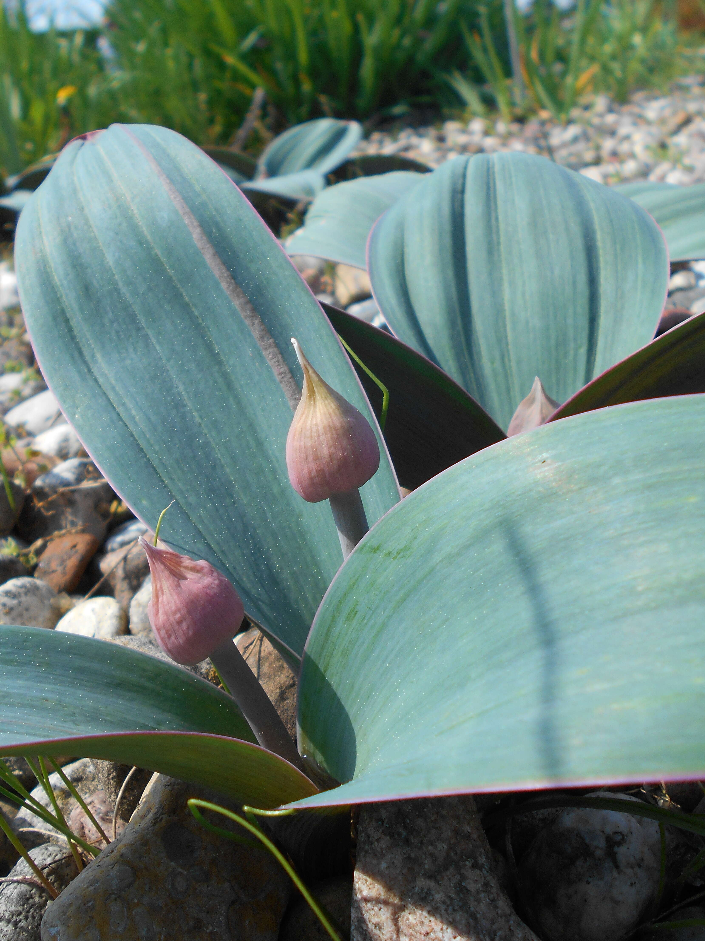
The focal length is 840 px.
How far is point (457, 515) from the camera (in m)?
0.204
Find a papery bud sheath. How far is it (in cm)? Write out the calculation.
Pixel: (328, 441)
Edges: (294, 340), (337, 492)
Apparent span = sqrt((337 - 294)^2 + (492 - 340)^2) = 158 px
Physical span ≈ 3.9 cm
Depth = focal length * physical span / apparent span = 840 * 3.9 / 158 = 20.7 cm
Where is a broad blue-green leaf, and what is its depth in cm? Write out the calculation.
Pixel: (185, 358)
Edges: (87, 140), (302, 645)
Apparent span = sqrt((302 - 87)^2 + (645 - 140)^2) = 549 px
Physical span ≈ 17.3 cm
Depth = focal length * physical span / apparent span = 840 * 17.3 / 549 = 26.5 cm
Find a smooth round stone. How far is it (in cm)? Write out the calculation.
Pixel: (95, 619)
Edges: (58, 622), (126, 616)
Apparent span = sqrt((126 - 58)^2 + (622 - 616)^2) = 68 px
Physical span ≈ 3.1 cm
Depth = focal length * physical span / apparent span = 840 * 3.1 / 68 = 38.3 cm
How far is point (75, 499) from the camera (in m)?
0.438
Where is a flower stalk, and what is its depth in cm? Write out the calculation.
Pixel: (210, 632)
Edges: (143, 536), (301, 768)
Apparent span = sqrt((301 - 143)^2 + (768 - 536)^2) = 281 px
Physical span ≈ 6.8 cm
Depth = focal length * physical span / apparent span = 840 * 6.8 / 281 = 20.3 cm
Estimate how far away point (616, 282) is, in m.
0.331
